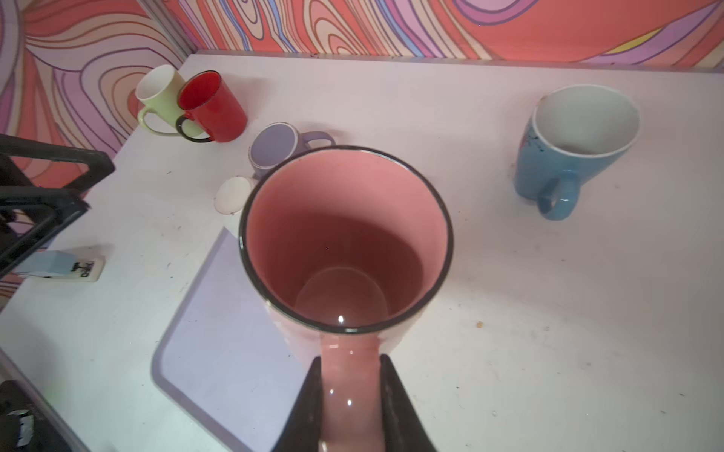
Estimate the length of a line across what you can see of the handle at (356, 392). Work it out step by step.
True size ≈ 1.7 cm
Edge pixels: (322, 392), (380, 392)
Size in pixels = 380 - 322 = 58 px
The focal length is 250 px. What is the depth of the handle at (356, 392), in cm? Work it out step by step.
Depth = focal length × true size / size in pixels = 250 × 1.7 / 58 = 7.3 cm
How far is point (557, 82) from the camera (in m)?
0.372
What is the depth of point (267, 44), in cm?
60.5
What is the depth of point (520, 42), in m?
0.406
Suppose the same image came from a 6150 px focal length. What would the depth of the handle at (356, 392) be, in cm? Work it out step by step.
Depth = focal length × true size / size in pixels = 6150 × 1.7 / 58 = 180.3 cm
